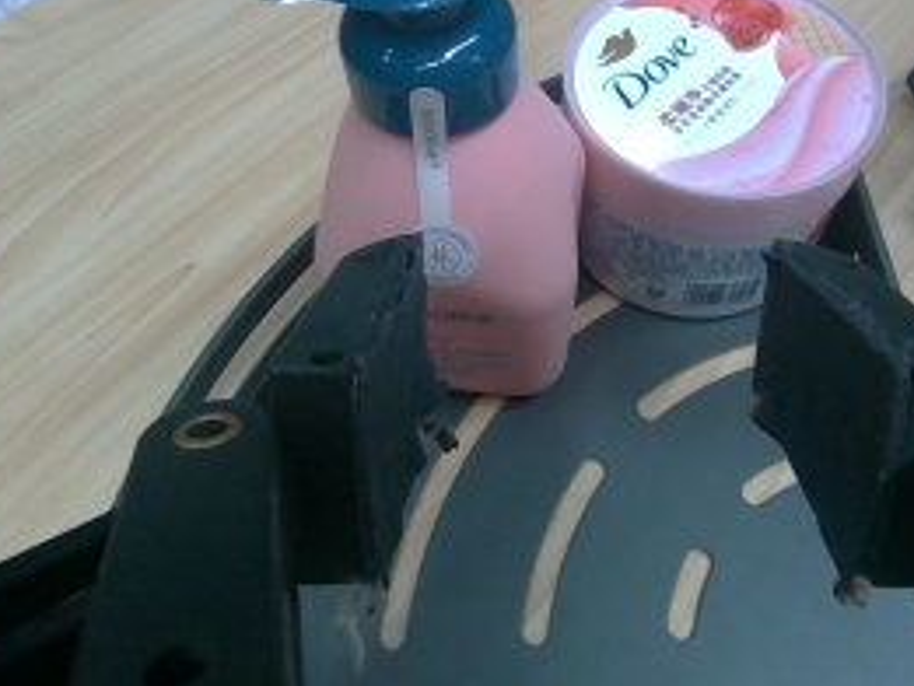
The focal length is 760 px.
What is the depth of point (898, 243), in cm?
28.1
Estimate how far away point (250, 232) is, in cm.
29.2
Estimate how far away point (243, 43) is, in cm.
34.9
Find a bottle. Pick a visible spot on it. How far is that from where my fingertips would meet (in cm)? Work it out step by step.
Where the fingertips would meet: at (593, 286), depth ≈ 11.2 cm
Bottle: at (457, 162), depth ≈ 16.7 cm
Forward = object depth - fingertip depth = 16.7 - 11.2 = 5.5 cm
Right of the fingertips ≈ -2.5 cm
Down from the fingertips ≈ -2.6 cm
Straight-line distance = √(forward² + right² + down²) = √(5.5² + (-2.5)² + (-2.6)²) = 6.6 cm
